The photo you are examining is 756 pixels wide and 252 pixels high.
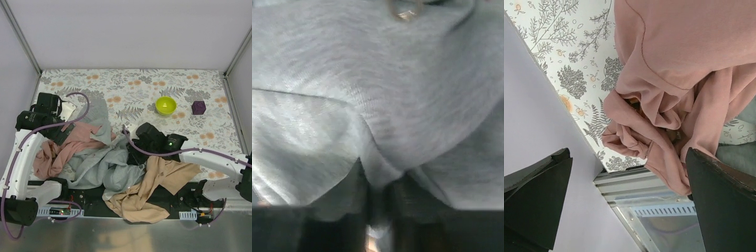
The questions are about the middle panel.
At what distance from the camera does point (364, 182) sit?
0.102 meters

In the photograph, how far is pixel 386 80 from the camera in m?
0.118

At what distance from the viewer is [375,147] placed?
0.371ft

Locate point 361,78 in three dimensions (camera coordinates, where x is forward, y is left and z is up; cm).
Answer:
(11.9, 0.8, 2.2)

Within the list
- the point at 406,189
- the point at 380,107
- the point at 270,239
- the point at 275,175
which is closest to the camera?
the point at 270,239

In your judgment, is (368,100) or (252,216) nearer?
(252,216)

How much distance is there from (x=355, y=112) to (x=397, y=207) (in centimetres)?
5.3

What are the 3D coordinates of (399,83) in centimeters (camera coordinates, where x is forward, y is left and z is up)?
(11.8, -1.0, 2.0)

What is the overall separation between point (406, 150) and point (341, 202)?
45 mm

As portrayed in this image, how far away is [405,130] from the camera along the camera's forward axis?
0.372 feet

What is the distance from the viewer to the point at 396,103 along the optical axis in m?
0.115

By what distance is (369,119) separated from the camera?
113 mm

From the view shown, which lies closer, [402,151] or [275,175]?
[402,151]

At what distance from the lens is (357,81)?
0.388ft

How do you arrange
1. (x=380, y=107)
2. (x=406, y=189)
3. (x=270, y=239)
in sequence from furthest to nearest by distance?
1. (x=380, y=107)
2. (x=406, y=189)
3. (x=270, y=239)

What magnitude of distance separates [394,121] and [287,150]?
0.217ft

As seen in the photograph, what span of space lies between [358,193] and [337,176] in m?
0.045

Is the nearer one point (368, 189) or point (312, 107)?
point (368, 189)

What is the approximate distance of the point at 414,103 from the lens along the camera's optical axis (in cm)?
11.6

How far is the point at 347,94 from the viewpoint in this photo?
0.388 ft

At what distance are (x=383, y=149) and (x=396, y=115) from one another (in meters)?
0.017

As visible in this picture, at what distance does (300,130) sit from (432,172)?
0.240 feet

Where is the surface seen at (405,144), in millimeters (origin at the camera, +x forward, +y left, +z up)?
(114, -13, -9)
